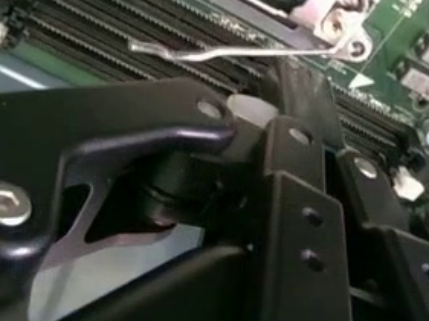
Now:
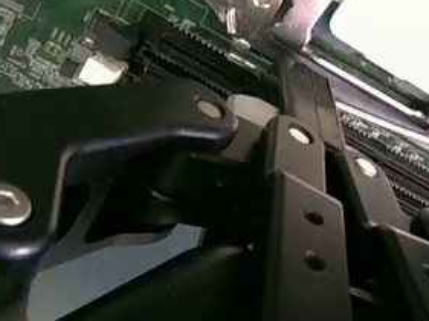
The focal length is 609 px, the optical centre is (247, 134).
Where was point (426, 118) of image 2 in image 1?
[289, 16]
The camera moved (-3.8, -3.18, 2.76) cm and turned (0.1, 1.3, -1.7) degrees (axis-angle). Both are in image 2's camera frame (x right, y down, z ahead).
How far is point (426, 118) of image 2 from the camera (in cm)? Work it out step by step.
Match in image 1: (289, 16)
Lens distortion: small
Without the rotation = (289, 16) rotated by (-0.1, -1.3, 1.7) degrees = (279, 18)
Shift in x = 279 - 426 = -147 px
Pixels from centre = 279 - 247 = 32 px
Depth = (focal length * move right - pixels from centre * move ahead) / shift = (609 * (-3.8) - 32 * 2.76) / (-147) = (-2314.2 - 88.32) / (-147) = -2402.52 / (-147) = 16.3 cm
